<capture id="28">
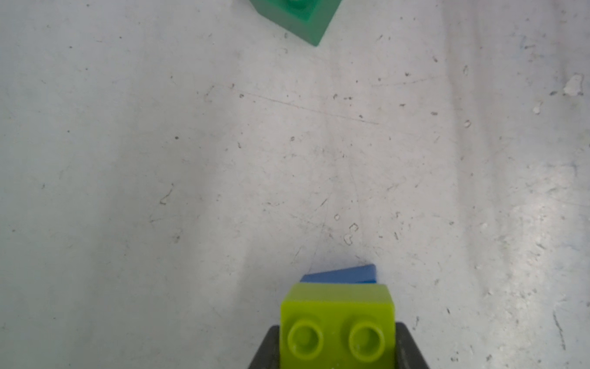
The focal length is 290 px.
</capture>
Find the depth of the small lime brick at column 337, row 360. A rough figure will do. 0.07 meters.
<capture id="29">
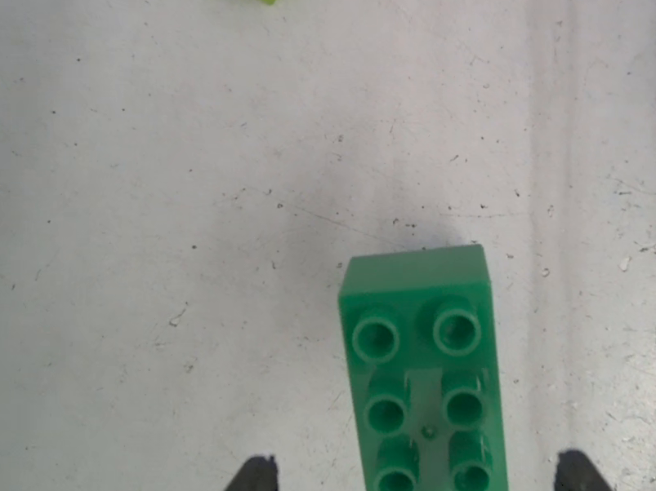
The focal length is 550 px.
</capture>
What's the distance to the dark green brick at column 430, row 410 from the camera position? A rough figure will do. 0.12 meters.
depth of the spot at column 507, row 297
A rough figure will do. 0.18 meters.
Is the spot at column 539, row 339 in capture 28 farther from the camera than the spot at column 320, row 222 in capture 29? No.
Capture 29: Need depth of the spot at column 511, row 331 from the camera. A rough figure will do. 0.19 meters.
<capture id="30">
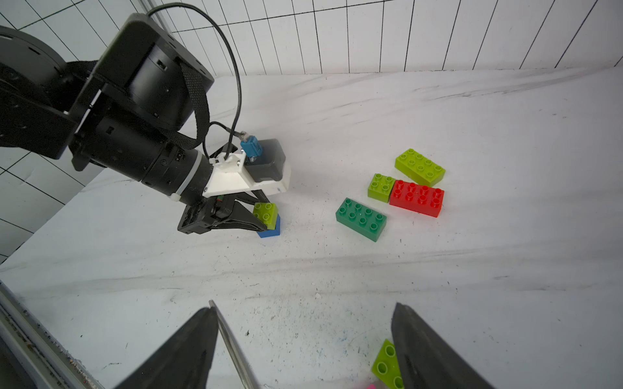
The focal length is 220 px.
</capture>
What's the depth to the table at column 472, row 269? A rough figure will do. 0.26 meters.
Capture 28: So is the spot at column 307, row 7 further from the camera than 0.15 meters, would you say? No.
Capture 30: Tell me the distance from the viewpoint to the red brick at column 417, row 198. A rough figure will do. 0.30 meters.
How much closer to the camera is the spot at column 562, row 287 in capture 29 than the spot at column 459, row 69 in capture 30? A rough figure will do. 0.29 meters.
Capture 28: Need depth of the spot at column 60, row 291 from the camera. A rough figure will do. 0.14 meters.
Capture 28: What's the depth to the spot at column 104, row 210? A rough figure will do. 0.14 meters.
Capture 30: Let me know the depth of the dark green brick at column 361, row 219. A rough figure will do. 0.30 meters.
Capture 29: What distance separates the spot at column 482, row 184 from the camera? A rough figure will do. 0.18 meters.
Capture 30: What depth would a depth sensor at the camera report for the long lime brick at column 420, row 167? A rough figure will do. 0.33 meters.
